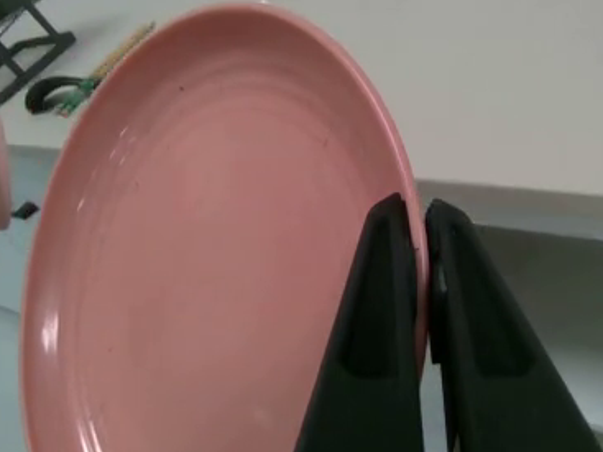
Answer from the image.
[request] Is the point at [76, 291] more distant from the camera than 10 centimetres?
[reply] yes
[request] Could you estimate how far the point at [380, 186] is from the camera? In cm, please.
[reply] 13.0 centimetres
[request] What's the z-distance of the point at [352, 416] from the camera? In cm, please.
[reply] 7.3 centimetres
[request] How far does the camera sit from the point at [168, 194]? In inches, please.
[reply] 7.4 inches
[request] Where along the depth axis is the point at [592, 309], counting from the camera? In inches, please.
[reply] 18.0 inches
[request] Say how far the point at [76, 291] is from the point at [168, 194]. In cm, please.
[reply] 5.5 centimetres
